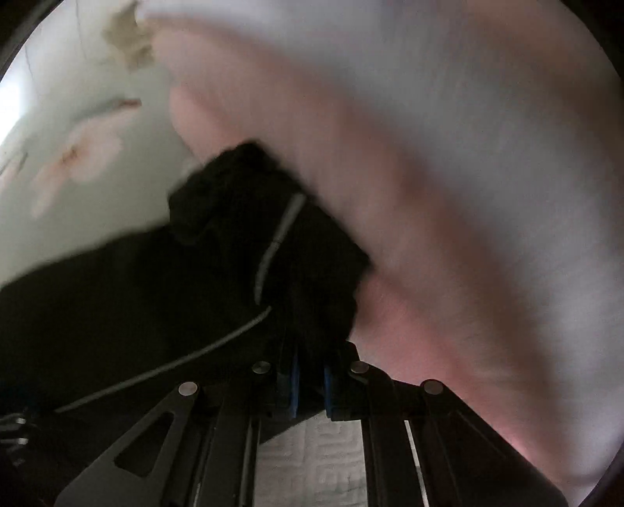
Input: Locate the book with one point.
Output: The camera can't see the book from here.
Input: Locate a black garment and estimate the distance from the camera (centimetres).
Output: (250, 234), 11.1 cm
